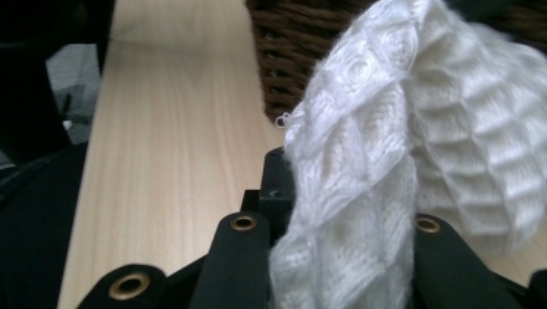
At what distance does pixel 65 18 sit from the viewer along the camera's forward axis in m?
0.241

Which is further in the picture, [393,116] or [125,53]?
[125,53]

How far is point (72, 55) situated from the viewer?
141.2 centimetres

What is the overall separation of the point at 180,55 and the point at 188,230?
0.148 metres

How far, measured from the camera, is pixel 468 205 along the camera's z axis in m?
0.090

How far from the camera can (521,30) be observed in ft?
0.289

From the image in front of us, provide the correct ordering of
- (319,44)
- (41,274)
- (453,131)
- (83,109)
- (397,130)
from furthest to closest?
(83,109) → (41,274) → (319,44) → (453,131) → (397,130)

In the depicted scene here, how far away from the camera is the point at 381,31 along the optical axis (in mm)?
65

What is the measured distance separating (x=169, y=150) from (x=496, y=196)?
6.33 inches

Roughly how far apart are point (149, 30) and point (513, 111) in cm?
27.4

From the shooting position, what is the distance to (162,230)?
159mm

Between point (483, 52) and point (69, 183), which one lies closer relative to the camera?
point (483, 52)

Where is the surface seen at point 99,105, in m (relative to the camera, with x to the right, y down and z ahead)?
(-0.118, -0.034, 0.220)

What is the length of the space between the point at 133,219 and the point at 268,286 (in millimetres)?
125

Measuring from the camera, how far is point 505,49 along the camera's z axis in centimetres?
7.8

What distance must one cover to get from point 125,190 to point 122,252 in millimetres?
35

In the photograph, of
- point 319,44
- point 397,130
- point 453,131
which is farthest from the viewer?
point 319,44

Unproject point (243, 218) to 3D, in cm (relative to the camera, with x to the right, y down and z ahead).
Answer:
(-0.8, 1.6, 8.2)

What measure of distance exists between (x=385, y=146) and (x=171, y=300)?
2.07 inches

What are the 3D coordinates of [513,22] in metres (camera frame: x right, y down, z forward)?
(0.070, -0.038, 0.089)

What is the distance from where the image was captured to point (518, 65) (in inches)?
3.09

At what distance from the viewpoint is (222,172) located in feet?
0.579

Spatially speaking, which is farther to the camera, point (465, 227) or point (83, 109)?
point (83, 109)
